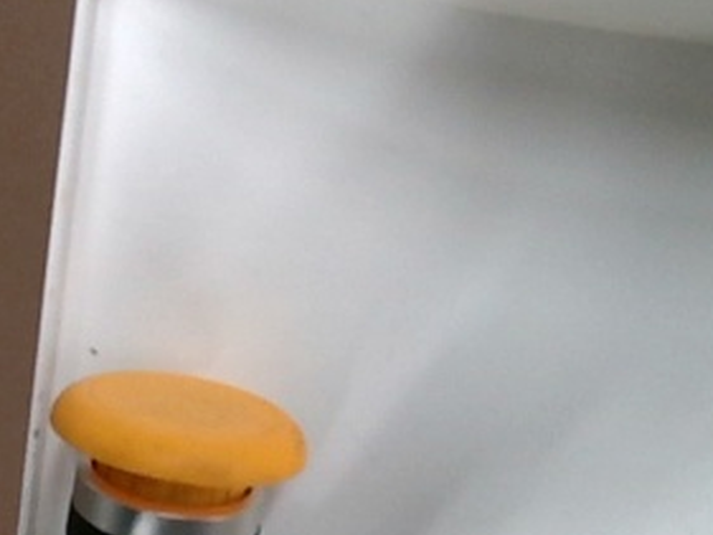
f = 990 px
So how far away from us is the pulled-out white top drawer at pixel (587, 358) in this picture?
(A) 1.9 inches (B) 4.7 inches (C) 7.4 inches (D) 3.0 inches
(C) 7.4 inches
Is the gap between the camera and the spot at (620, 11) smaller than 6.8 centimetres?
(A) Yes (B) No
(B) No
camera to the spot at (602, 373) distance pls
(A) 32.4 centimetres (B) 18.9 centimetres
(B) 18.9 centimetres
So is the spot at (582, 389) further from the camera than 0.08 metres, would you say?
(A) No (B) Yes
(B) Yes
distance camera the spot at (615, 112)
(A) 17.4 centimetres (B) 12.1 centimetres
(A) 17.4 centimetres
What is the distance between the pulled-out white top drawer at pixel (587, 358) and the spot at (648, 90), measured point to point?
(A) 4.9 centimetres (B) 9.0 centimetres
(A) 4.9 centimetres
